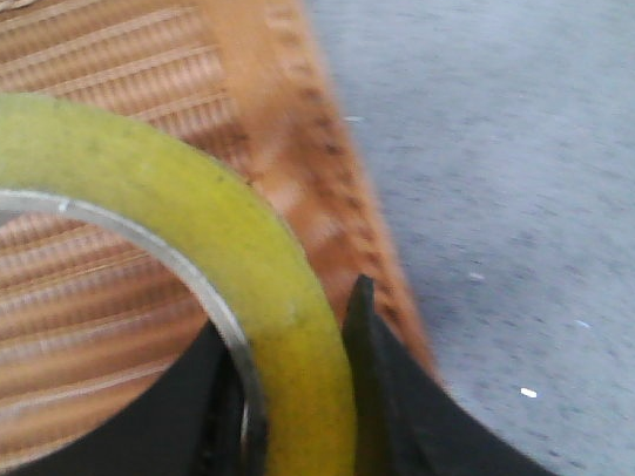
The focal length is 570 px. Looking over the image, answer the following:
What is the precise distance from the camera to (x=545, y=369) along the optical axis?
0.878 ft

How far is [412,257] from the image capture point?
0.902 feet

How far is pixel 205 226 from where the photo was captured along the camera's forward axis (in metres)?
0.09

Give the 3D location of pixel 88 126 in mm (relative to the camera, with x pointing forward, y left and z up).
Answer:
(90, 36, 18)

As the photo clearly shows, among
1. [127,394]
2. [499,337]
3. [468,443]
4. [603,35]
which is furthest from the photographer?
[603,35]

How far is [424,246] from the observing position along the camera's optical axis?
276mm

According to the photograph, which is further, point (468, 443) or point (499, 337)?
point (499, 337)

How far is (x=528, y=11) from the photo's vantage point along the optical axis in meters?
0.29

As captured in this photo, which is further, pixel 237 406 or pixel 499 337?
pixel 499 337

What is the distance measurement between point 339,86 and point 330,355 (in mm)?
210

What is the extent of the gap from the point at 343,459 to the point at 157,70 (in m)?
0.22

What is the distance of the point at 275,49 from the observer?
0.23m

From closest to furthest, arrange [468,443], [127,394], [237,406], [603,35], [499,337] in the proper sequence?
[468,443], [237,406], [127,394], [499,337], [603,35]

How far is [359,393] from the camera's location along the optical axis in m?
0.10

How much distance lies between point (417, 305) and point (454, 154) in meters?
0.08

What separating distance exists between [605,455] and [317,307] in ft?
0.72

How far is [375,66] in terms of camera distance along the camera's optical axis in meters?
0.29

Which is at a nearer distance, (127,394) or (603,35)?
(127,394)

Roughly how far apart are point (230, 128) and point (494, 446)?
220 millimetres

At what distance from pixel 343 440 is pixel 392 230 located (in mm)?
182

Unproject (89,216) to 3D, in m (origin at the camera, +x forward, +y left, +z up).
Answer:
(0.090, 0.036, 0.003)

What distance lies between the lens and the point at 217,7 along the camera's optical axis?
26.0cm

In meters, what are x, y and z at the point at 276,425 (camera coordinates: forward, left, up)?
(0.098, 0.007, -0.032)
